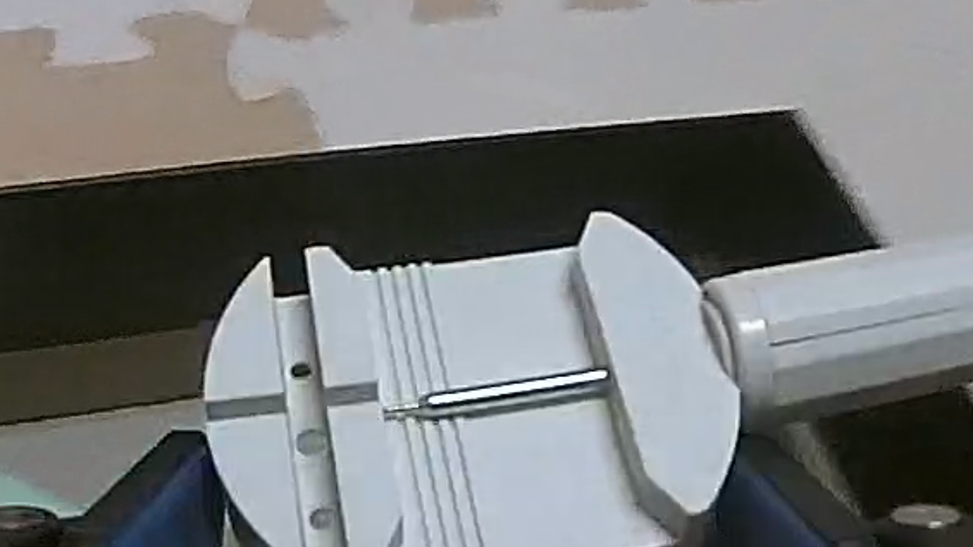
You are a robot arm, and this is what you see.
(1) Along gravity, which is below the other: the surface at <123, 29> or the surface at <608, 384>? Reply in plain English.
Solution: The surface at <123, 29> is lower.
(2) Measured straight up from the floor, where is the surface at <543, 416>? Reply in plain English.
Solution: Its height is 113 millimeters.
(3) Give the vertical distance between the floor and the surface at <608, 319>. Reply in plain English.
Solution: It's 117 millimeters up.
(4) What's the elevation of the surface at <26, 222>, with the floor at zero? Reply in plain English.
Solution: Its height is 60 millimeters.
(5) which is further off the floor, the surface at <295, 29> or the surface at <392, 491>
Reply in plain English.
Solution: The surface at <392, 491> is higher.
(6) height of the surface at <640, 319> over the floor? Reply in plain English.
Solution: It's 118 millimeters up.
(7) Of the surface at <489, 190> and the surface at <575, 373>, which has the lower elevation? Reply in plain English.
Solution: It's the surface at <489, 190>.
